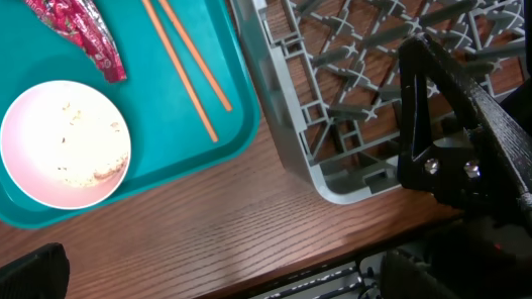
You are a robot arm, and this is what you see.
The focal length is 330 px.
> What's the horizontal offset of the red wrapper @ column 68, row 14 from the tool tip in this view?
14.0 cm left
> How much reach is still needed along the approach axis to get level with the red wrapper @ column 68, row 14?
24.0 cm
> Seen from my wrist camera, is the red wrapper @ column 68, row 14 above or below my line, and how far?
5.0 cm up
